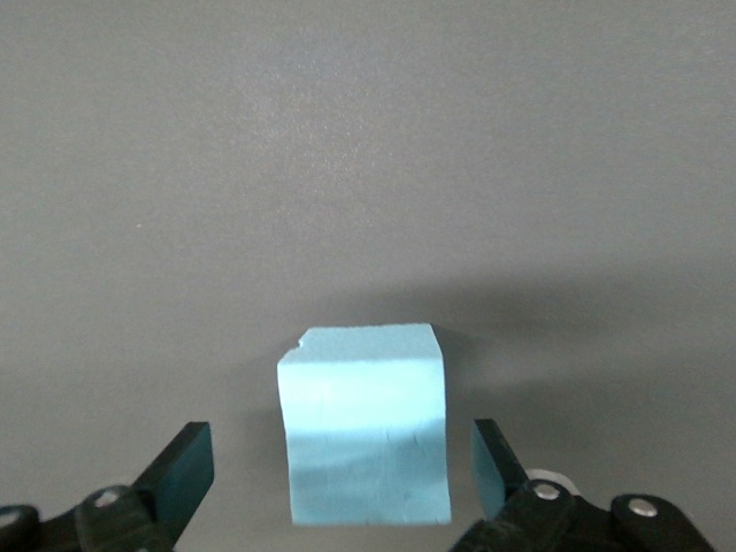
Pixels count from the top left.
Question: How far does the spot at (56, 452) sit from the spot at (484, 21)?
a: 30 centimetres
b: 17 centimetres
Answer: a

Question: is the spot at (173, 319) further away than 13 centimetres from cam
a: Yes
b: No
Answer: a

Question: What depth does the camera see the spot at (361, 36) at?
a: 14 centimetres
b: 20 centimetres
c: 28 centimetres
d: 41 centimetres
Answer: b

Question: Range to the spot at (38, 82)?
a: 44 centimetres
b: 21 centimetres
Answer: b

